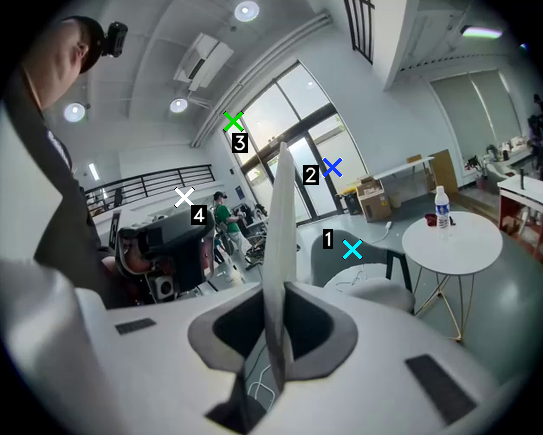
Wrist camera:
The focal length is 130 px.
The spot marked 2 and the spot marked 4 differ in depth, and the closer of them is the spot marked 2.
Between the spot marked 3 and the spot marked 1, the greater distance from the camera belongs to the spot marked 3.
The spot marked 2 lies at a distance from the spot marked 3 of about three hundred fifty-four centimetres.
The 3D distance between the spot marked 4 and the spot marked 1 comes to four hundred fifty-three centimetres.
